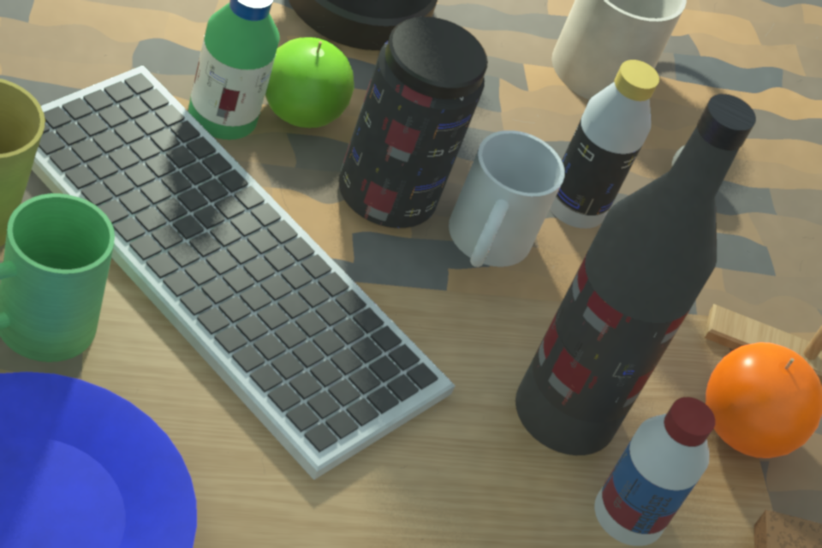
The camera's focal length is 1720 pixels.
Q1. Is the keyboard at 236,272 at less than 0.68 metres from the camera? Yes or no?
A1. no

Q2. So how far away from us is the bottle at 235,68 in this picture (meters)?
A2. Close to 1.3 metres.

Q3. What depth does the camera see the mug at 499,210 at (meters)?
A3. The camera is 1.2 metres from the mug at 499,210.

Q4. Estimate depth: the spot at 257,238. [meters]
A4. Depth: 1.2 metres.

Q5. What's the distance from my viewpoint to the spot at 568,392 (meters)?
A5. Estimated at 1.2 metres.

